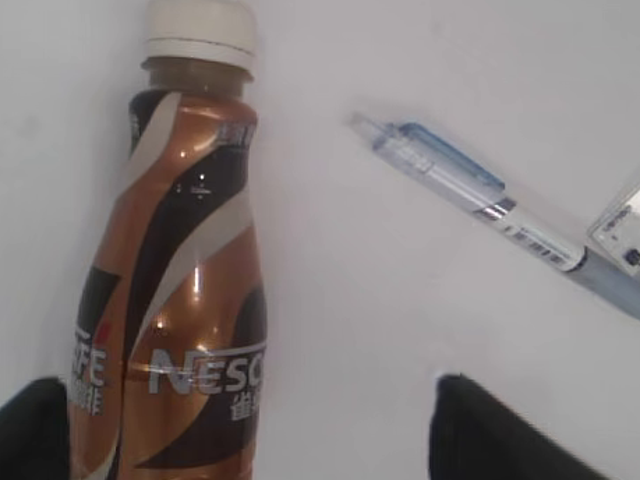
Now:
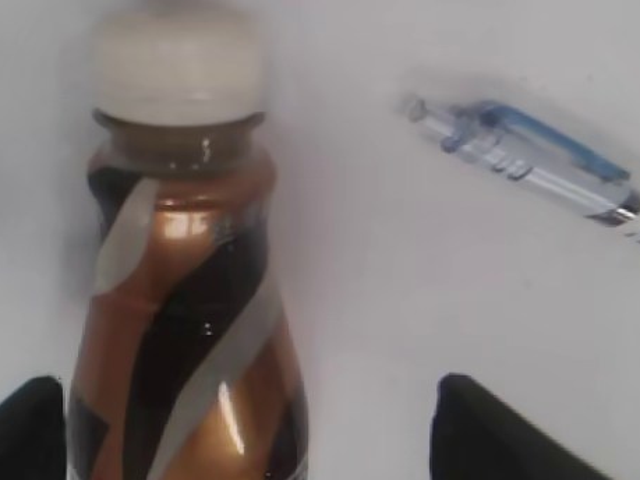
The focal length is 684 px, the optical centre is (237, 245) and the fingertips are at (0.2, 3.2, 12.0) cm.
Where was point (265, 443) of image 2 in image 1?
[233, 309]
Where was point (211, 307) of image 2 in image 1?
[205, 192]
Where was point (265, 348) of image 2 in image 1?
[239, 237]
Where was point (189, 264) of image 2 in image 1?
[195, 156]
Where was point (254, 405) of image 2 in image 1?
[228, 275]
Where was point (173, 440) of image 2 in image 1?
[167, 286]
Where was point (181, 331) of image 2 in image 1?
[183, 204]
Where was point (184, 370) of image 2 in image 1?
[181, 233]
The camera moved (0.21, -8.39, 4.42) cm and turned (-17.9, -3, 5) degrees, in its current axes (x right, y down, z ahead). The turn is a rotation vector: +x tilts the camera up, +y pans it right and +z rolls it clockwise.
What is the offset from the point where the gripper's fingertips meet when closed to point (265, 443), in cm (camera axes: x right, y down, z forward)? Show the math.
In image 1: (233, 309)
Lens distortion: small
Corrected for the turn = (233, 309) rotated by (17.9, 3, -5) degrees = (266, 91)
Parallax in y = 91 - 443 = -352 px
Pixels from centre = 91 - 245 = -154 px
Depth = (focal length * move down - pixels from centre * move ahead) / parallax = (684 * (-8.39) - (-154) * 4.42) / (-352) = (-5738.76 - (-680.68)) / (-352) = -5058.08 / (-352) = 14.4 cm
Right of the camera = (x - centre x) * depth / focal length = (265 - 237) * 14.4 / 684 = 0.6 cm
Down from the camera = (y - centre y) * depth / focal length = (443 - 245) * 14.4 / 684 = 4.2 cm
Offset = (right, down, depth) - fingertips = (0.6, 4.2, 14.4) - (0.2, 3.2, 12.0) = (0.4, 1.0, 2.4) cm
Between the fingers? no
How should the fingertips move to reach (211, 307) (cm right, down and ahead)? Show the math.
In image 1: (205, 192)
Lens distortion: small
Corrected for the turn = (205, 192) rotated by (17.9, 3, -5) degrees = (225, -34)
Parallax in y = -34 - 307 = -341 px
Pixels from centre = -34 - 245 = -279 px
Depth = (focal length * move down - pixels from centre * move ahead) / parallax = (684 * (-8.39) - (-279) * 4.42) / (-341) = (-5738.76 - (-1233.18)) / (-341) = -4505.58 / (-341) = 13.2 cm
Right of the camera = (x - centre x) * depth / focal length = (211 - 237) * 13.2 / 684 = -0.5 cm
Down from the camera = (y - centre y) * depth / focal length = (307 - 245) * 13.2 / 684 = 1.2 cm
Offset = (right, down, depth) - fingertips = (-0.5, 1.2, 13.2) - (0.2, 3.2, 12.0) = (-0.7, -2.0, 1.2) cm
Between the fingers? no
